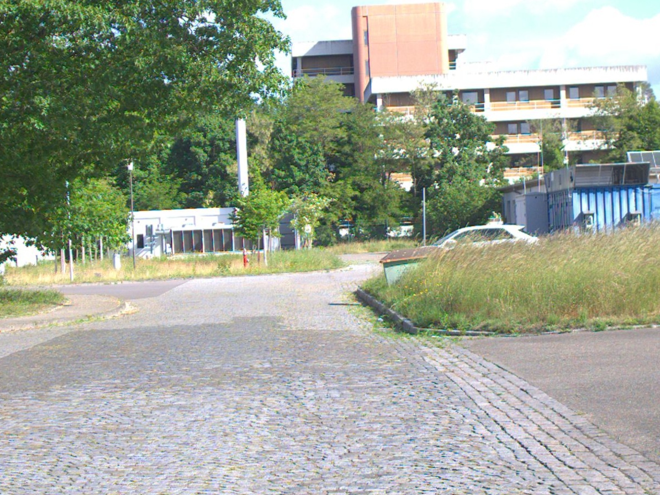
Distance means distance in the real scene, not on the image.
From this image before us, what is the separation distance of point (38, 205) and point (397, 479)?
124 feet

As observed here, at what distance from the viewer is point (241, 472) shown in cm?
1241

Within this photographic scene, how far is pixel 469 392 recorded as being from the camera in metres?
18.0

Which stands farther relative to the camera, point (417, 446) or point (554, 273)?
point (554, 273)

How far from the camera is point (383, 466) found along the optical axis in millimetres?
12586

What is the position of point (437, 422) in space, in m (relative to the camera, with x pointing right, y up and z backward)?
(0.87, -1.40, -15.25)

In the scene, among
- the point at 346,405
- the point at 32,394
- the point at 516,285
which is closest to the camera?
the point at 346,405

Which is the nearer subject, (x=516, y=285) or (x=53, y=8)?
(x=516, y=285)

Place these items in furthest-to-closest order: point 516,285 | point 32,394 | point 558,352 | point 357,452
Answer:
point 516,285 → point 558,352 → point 32,394 → point 357,452

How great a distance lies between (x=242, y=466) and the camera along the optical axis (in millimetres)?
12697

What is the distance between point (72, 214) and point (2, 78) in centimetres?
722

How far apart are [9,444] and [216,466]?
2.28 meters

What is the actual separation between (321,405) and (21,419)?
8.96ft

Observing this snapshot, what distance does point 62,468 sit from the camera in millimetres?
12611

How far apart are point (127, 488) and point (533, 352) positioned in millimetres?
12498

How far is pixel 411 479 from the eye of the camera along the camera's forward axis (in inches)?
467

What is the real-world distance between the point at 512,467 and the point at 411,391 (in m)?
5.98

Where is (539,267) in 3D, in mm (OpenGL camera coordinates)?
(3295, -309, -29956)

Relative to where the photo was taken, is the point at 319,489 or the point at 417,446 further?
the point at 417,446

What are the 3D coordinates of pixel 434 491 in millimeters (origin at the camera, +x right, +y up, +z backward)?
(618, -1432, -11179)

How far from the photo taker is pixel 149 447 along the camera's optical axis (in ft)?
45.3

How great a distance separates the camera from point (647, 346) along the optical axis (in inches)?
910

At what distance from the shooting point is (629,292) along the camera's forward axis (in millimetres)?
27673
